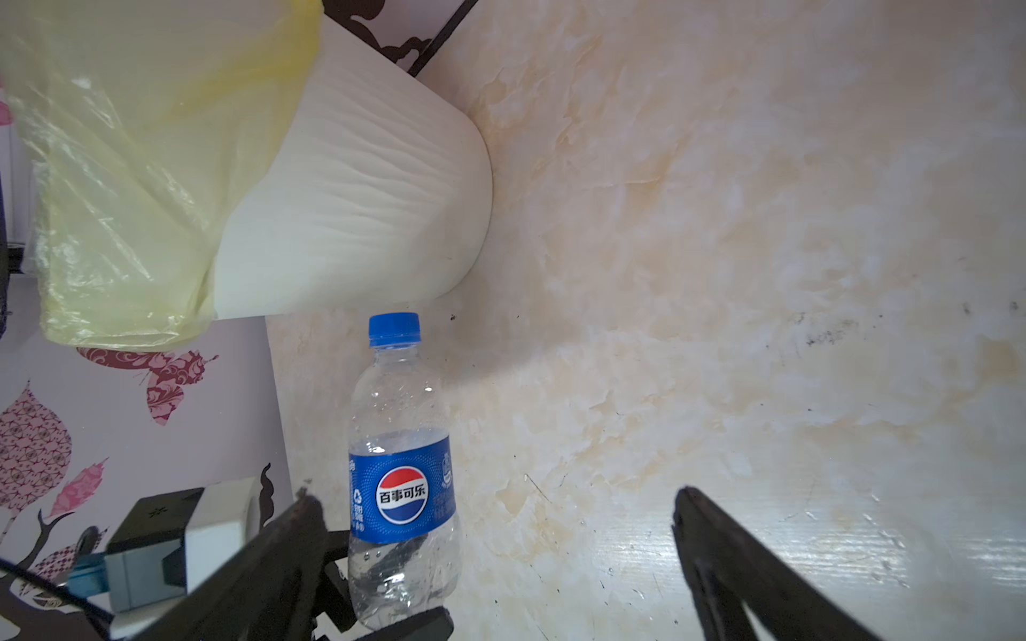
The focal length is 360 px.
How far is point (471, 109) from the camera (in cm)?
40.2
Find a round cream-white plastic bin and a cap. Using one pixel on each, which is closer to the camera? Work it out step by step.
Round cream-white plastic bin: pixel (361, 223), depth ≈ 26.7 cm
Cap: pixel (390, 328), depth ≈ 20.9 cm
Compare the depths: 20.9 < 26.7
Closer to the camera: cap
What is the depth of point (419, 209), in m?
0.303
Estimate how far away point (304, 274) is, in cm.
25.9
